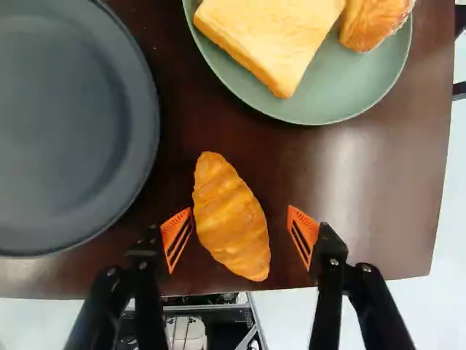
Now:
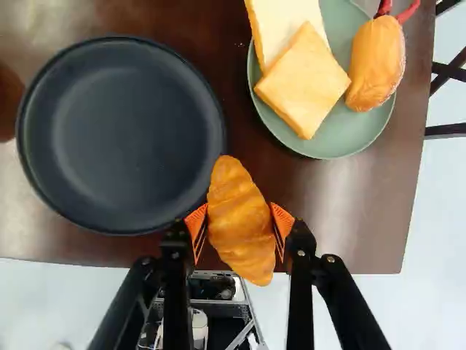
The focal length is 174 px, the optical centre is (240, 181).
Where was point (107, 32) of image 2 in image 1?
out of view
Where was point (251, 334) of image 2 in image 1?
[254, 341]
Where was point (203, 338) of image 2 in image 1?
[201, 349]
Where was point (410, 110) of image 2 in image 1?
[431, 51]
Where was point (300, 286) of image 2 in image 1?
on the gripper
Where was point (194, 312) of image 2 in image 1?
[190, 320]
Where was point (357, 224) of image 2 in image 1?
[370, 214]
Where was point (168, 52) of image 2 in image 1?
out of view
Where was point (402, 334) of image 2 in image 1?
[422, 323]
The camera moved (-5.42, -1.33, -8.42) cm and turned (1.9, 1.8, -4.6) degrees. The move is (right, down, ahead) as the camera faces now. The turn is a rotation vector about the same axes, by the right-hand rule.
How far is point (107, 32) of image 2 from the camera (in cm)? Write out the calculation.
Same point in image 1: out of view, so can't triangulate
Estimated depth ≈ 22.5 cm
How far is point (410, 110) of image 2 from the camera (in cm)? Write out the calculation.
Same point in image 1: (431, 51)
Lens distortion: too large to triangulate
Estimated depth ≈ 31.4 cm
